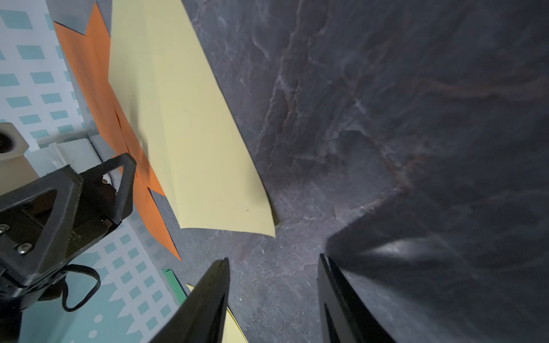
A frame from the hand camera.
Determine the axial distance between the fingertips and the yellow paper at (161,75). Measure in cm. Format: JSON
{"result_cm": 9.3}

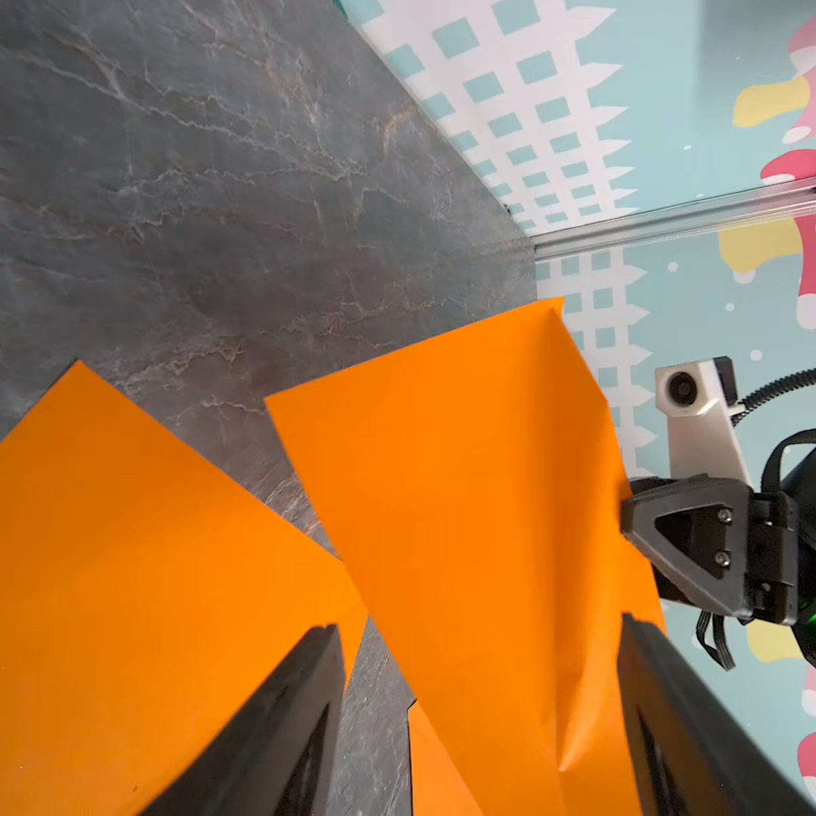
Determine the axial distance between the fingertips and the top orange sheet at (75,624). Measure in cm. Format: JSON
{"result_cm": 3.2}

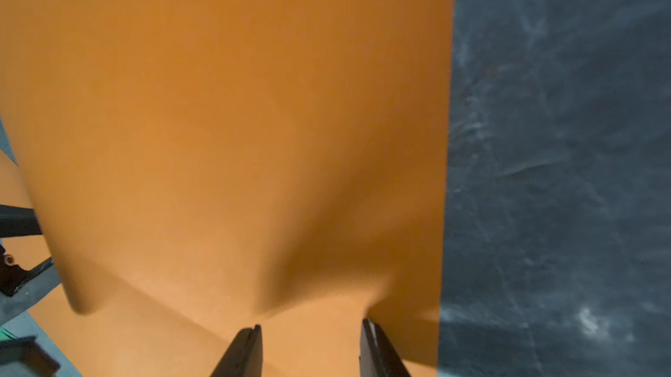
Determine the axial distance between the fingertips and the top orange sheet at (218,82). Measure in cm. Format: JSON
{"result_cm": 2.5}

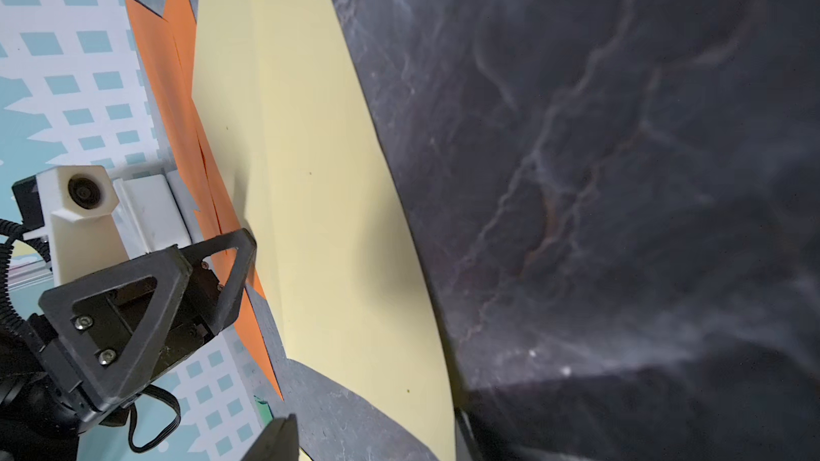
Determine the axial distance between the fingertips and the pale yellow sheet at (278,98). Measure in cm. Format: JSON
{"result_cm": 7.3}

